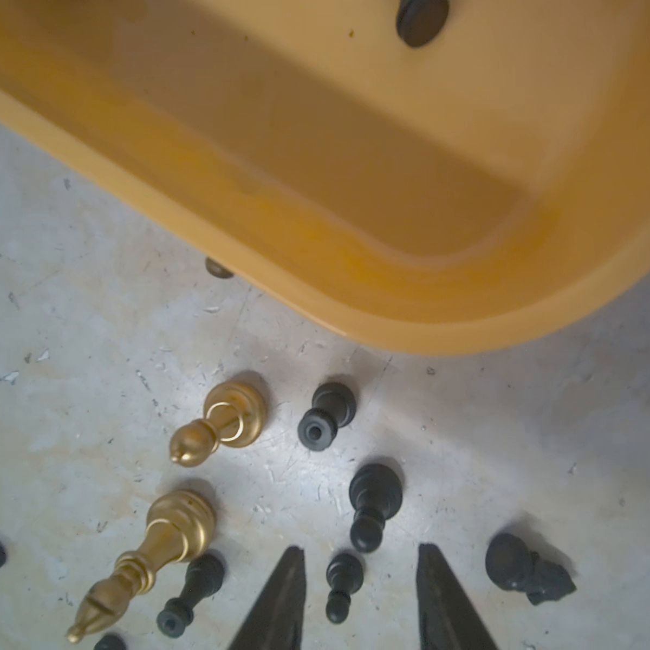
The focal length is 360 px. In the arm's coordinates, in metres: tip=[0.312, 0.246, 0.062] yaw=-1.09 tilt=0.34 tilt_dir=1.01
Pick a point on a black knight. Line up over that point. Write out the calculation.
Black knight: pixel (526, 567)
Where the gripper would land: (387, 456)
Error right in the image ≈ 0.051 m
Error up in the image ≈ -0.029 m
Image right, in the arm's axes = (cos(yaw), sin(yaw)) = (cos(-1.09), sin(-1.09)) = (0.462, -0.887)
Image up, in the arm's axes = (-sin(yaw), cos(yaw)) = (0.887, 0.462)
Move = error right · image right + error up · image up = 0.051 · (0.462, -0.887) + (-0.029) · (0.887, 0.462) = (-0.002, -0.059) m
New position = tip + move = (0.312, 0.246) + (-0.002, -0.059) = (0.310, 0.187) m
Distance to move = √((-0.002)² + (-0.059)²) = 0.059 m
Already lined up (within 0.02 m)? 0.059 ≥ 0.02, so no
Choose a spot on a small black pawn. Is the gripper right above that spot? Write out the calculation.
Small black pawn: pixel (343, 583)
Where the gripper would land: (387, 456)
Error right in the image ≈ -0.016 m
Error up in the image ≈ -0.047 m
Image right, in the arm's axes = (cos(yaw), sin(yaw)) = (cos(-1.09), sin(-1.09)) = (0.462, -0.887)
Image up, in the arm's axes = (-sin(yaw), cos(yaw)) = (0.887, 0.462)
Move = error right · image right + error up · image up = -0.016 · (0.462, -0.887) + (-0.047) · (0.887, 0.462) = (-0.049, -0.008) m
New position = tip + move = (0.312, 0.246) + (-0.049, -0.008) = (0.263, 0.238) m
Distance to move = √((-0.049)² + (-0.008)²) = 0.050 m
Lined up (within 0.02 m)? 0.050 ≥ 0.02, so no
